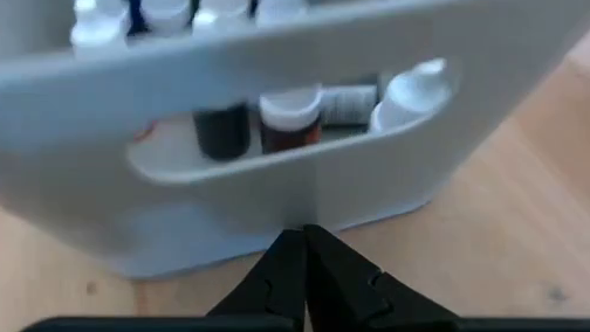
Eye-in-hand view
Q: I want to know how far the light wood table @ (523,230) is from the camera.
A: 131 millimetres
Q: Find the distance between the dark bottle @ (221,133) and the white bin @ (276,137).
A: 26 millimetres
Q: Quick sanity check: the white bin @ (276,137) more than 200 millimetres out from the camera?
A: No
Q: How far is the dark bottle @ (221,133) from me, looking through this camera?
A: 128 millimetres
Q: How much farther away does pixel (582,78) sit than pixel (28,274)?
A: 65 millimetres
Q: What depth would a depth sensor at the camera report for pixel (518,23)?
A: 67 millimetres
